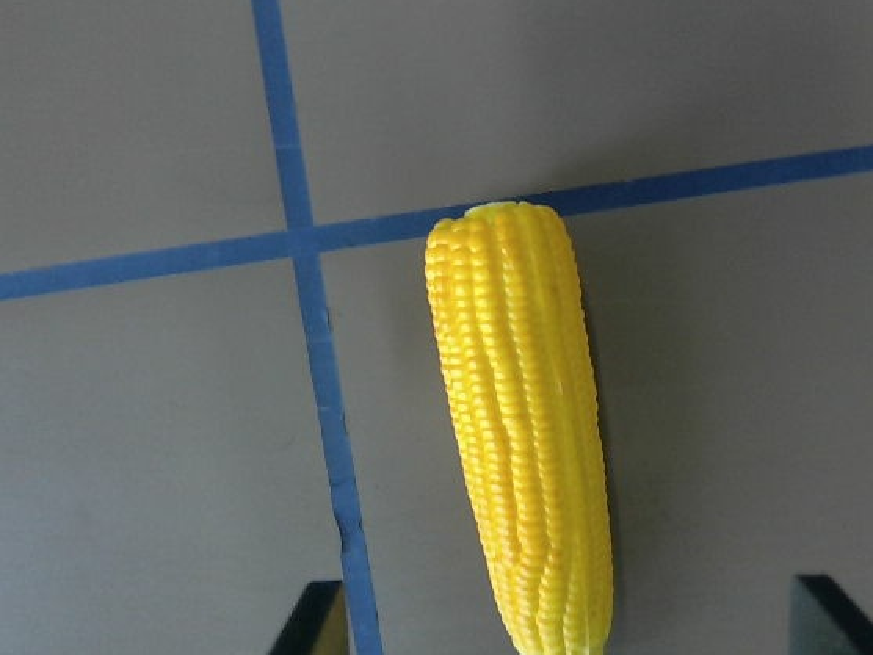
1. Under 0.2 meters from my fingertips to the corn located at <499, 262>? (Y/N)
Y
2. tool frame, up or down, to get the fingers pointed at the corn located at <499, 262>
up
